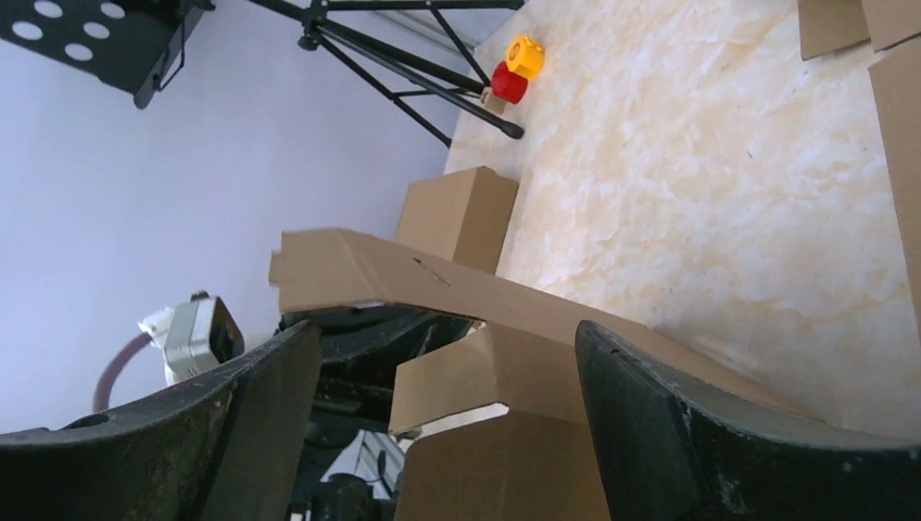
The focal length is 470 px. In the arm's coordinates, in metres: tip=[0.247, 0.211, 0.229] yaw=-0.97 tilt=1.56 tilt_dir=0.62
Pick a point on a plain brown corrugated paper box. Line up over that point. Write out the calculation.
Plain brown corrugated paper box: pixel (542, 429)
Where the gripper would land: (831, 438)
Gap right in the image ~ 0.006 m, ignoring height (the point only appears left of the landing spot because of the viewpoint)
Gap up in the image ~ -0.030 m
Image right, in the arm's axes = (cos(yaw), sin(yaw)) = (cos(-0.97), sin(-0.97)) = (0.565, -0.825)
Image up, in the arm's axes = (-sin(yaw), cos(yaw)) = (0.825, 0.565)
Move = gap right * image right + gap up * image up = 0.006 * (0.565, -0.825) + (-0.030) * (0.825, 0.565) = (-0.021, -0.022) m
New position = tip + move = (0.247, 0.211) + (-0.021, -0.022) = (0.226, 0.189) m
Distance to move = sqrt((-0.021)**2 + (-0.022)**2) = 0.030 m
Lined up to begin with (within 0.02 m)? 0.030 >= 0.02, so no
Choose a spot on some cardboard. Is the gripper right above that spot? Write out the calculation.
Cardboard: pixel (827, 37)
Where the gripper would land: (831, 438)
Gap right in the image ~ 0.108 m
Gap up in the image ~ 0.196 m
Image right, in the arm's axes = (cos(yaw), sin(yaw)) = (cos(-0.97), sin(-0.97)) = (0.565, -0.825)
Image up, in the arm's axes = (-sin(yaw), cos(yaw)) = (0.825, 0.565)
Move = gap right * image right + gap up * image up = 0.108 * (0.565, -0.825) + 0.196 * (0.825, 0.565) = (0.223, 0.022) m
New position = tip + move = (0.247, 0.211) + (0.223, 0.022) = (0.470, 0.233) m
Distance to move = sqrt(0.223**2 + 0.022**2) = 0.224 m
Lined up (within 0.02 m)? 0.224 >= 0.02, so no
